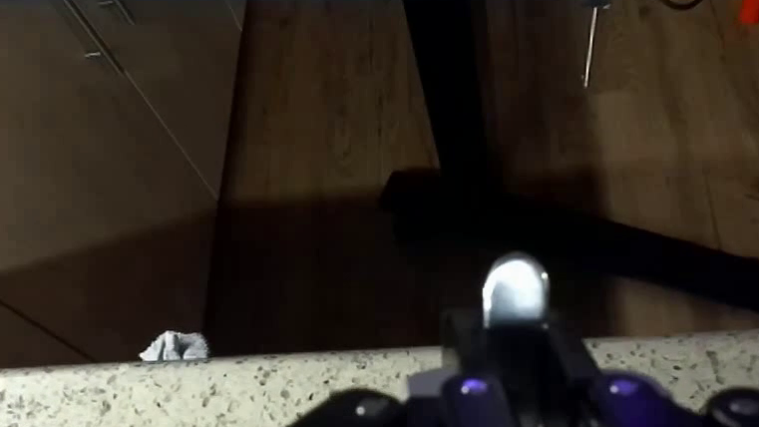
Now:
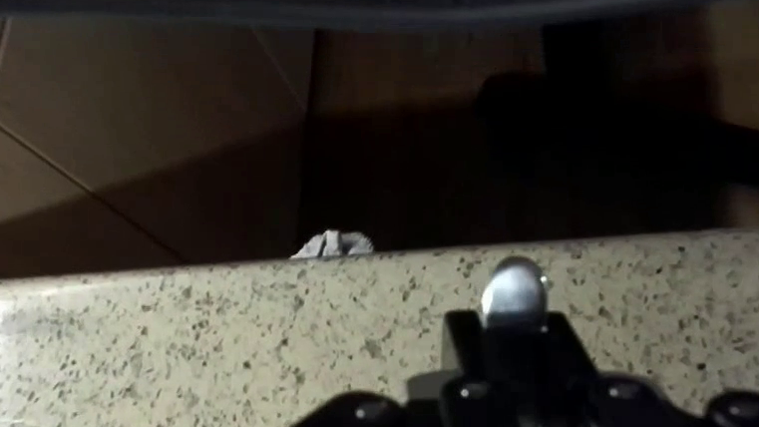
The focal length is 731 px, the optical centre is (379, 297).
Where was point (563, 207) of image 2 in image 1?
[464, 296]
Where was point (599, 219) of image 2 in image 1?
hidden
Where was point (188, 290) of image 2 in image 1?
[2, 393]
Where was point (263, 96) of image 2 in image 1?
[171, 186]
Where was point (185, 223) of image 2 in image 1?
[75, 312]
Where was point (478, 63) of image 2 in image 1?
[386, 158]
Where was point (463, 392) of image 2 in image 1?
on the gripper
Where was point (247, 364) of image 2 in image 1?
out of view
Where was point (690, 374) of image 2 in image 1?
out of view
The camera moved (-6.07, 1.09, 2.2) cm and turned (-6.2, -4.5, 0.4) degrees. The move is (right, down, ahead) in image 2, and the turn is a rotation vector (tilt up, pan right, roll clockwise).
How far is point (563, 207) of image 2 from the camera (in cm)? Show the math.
Same point in image 1: (464, 296)
Lens distortion: small
With the camera's turn undone = (464, 296) rotated by (6.2, 4.5, -0.4) degrees = (523, 215)
Disparity in x = 523 - 563 = -40 px
Pixels from centre = 523 - 379 = 144 px
Depth = (focal length * move right - pixels from centre * move ahead) / disparity = (731 * (-6.07) - 144 * 2.2) / (-40) = (-4437.17 - 316.8) / (-40) = -4753.97 / (-40) = 118.8 cm
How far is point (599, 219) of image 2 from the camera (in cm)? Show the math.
Same point in image 1: hidden, so can't triangulate
Depth: about 117.0 cm
